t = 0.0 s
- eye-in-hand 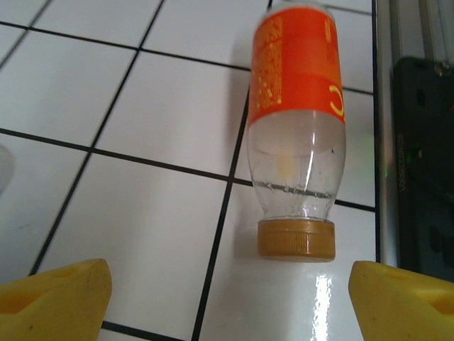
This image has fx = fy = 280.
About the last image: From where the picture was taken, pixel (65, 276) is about 7.8 centimeters away.
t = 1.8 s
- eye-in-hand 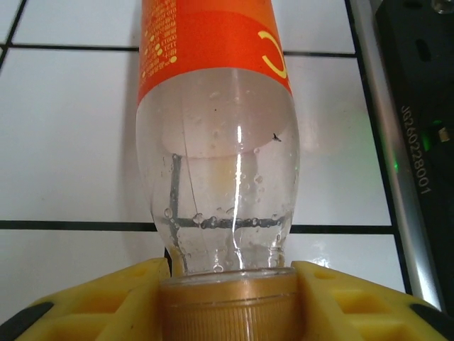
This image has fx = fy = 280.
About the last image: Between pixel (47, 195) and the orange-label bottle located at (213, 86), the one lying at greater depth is pixel (47, 195).
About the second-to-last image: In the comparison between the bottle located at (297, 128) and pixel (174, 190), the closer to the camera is the bottle located at (297, 128).
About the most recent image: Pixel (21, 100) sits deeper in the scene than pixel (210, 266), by 6.4 centimeters.
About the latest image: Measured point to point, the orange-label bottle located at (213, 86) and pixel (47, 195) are 9.2 centimeters apart.
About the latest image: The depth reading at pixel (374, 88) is 15.2 centimeters.
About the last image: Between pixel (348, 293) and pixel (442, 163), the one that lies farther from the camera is pixel (442, 163).
